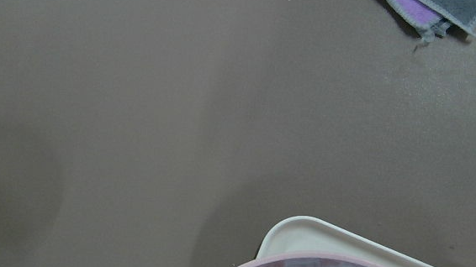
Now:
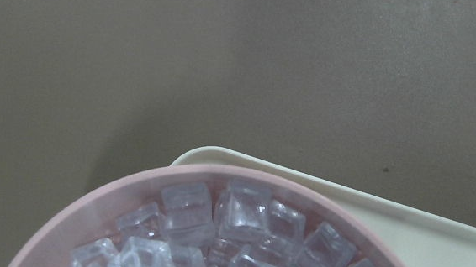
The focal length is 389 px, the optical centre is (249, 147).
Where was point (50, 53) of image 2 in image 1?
[173, 124]
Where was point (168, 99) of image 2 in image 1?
[269, 171]
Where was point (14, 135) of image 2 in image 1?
[140, 189]
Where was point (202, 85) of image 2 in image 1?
[298, 161]
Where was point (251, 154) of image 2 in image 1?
[336, 222]
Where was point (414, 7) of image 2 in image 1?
out of view
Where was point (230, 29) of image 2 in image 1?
[323, 117]
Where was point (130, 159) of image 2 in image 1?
[235, 218]
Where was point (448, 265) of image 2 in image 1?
out of view
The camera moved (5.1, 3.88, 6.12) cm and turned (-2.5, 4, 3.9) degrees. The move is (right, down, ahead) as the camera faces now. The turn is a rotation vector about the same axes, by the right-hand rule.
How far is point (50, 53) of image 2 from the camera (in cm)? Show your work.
Match in image 1: (173, 124)
Lens distortion: small
Corrected for the turn = (173, 124) rotated by (2.5, -4, -3.9) degrees = (142, 113)
Parallax in x = 142 - 50 = 92 px
Pixels from centre = 142 - 249 = -107 px
Depth = (focal length * move right - pixels from centre * move ahead) / parallax = (389 * 5.1 - (-107) * 6.12) / 92 = (1983.9 - (-654.84)) / 92 = 2638.74 / 92 = 28.7 cm
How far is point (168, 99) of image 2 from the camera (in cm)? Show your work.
Match in image 1: (269, 171)
Lens distortion: small
Corrected for the turn = (269, 171) rotated by (2.5, -4, -3.9) degrees = (243, 153)
Parallax in x = 243 - 168 = 75 px
Pixels from centre = 243 - 249 = -6 px
Depth = (focal length * move right - pixels from centre * move ahead) / parallax = (389 * 5.1 - (-6) * 6.12) / 75 = (1983.9 - (-36.72)) / 75 = 2020.62 / 75 = 26.9 cm
